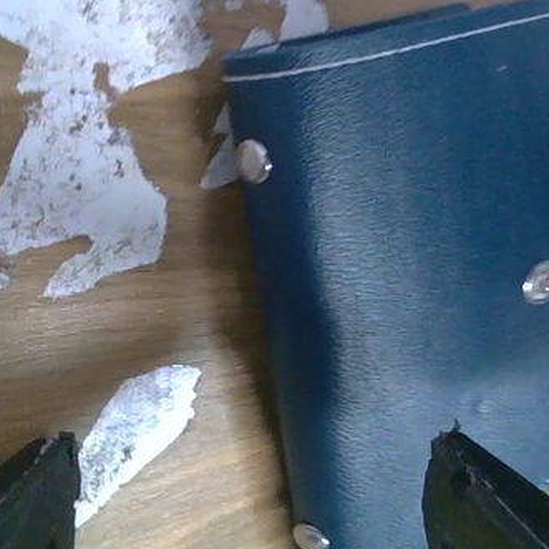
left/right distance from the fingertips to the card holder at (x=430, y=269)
Right by 30 mm.
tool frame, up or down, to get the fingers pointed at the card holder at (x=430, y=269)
Up.
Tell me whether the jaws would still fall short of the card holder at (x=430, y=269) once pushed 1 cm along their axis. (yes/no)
Yes.
